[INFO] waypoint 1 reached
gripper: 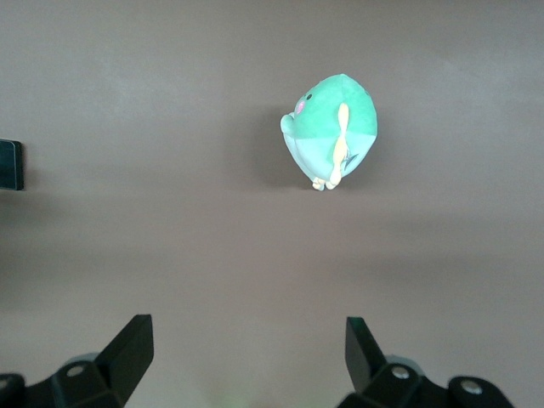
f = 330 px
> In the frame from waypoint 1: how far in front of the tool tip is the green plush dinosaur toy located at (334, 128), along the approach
23.4 cm.
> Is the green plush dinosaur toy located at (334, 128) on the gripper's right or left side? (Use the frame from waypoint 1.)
I'm going with right.
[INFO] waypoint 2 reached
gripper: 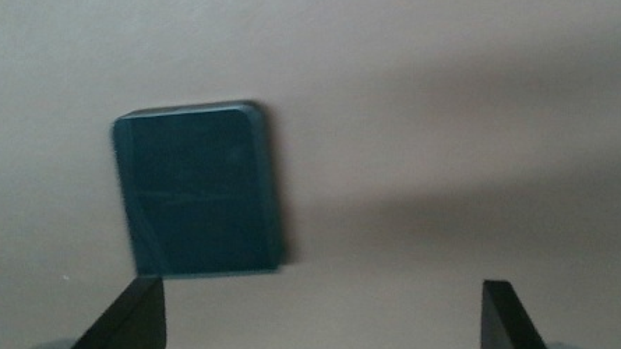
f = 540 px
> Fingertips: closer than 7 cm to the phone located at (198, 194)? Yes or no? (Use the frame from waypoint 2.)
no
